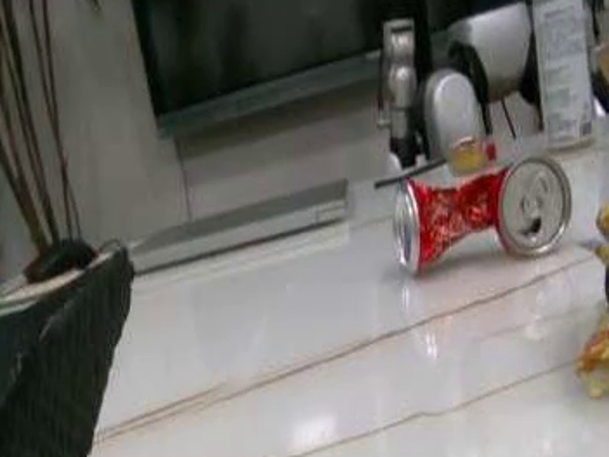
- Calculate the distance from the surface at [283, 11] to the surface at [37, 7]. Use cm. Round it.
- 108 centimeters
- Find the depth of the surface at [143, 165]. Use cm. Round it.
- 262 centimeters
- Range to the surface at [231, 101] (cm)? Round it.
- 240 centimeters
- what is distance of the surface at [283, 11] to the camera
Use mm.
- 2338 millimeters
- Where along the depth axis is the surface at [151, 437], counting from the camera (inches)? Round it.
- 13 inches
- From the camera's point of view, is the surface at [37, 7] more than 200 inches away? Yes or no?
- no
